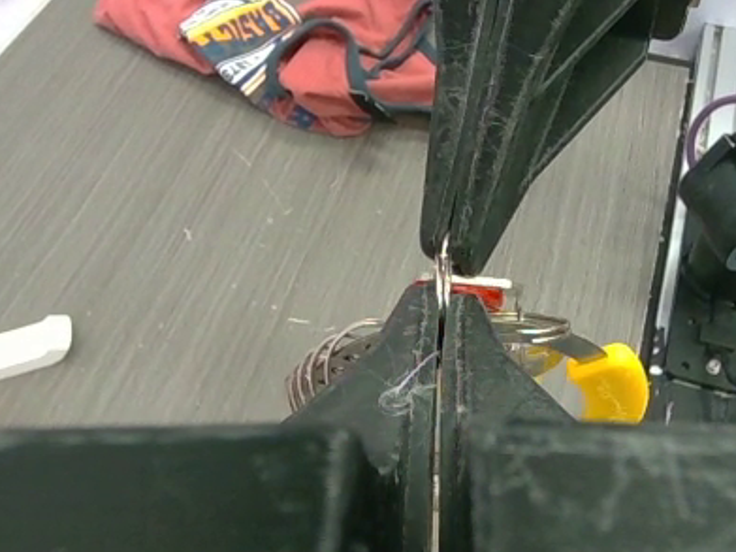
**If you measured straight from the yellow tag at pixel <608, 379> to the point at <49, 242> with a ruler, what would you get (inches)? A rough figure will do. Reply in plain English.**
Just about 24 inches.

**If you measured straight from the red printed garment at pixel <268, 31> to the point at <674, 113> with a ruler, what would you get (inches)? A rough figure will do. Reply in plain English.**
Just about 16 inches.

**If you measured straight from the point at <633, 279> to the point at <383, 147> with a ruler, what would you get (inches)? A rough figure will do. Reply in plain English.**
Just about 10 inches.

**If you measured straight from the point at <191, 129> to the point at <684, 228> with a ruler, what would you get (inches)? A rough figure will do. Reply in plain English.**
Just about 18 inches.

